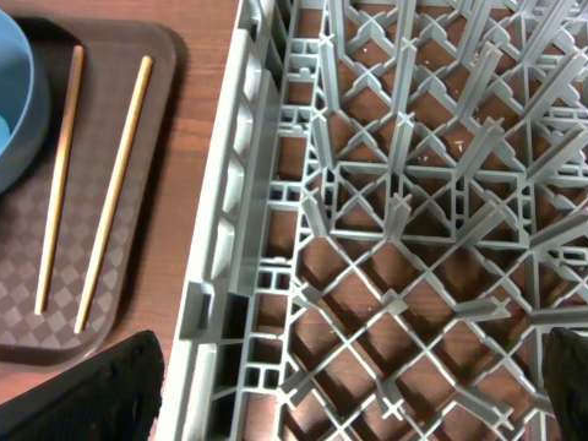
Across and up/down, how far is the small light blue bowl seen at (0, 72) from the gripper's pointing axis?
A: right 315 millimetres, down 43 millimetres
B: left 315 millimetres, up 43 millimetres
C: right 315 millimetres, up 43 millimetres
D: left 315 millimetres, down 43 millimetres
B: left 315 millimetres, up 43 millimetres
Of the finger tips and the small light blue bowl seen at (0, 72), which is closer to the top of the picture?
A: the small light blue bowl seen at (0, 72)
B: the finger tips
A: the small light blue bowl seen at (0, 72)
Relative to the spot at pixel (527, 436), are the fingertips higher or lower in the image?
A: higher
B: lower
A: higher
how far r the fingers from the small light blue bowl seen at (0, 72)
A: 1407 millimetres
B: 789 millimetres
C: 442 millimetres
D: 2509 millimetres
C: 442 millimetres
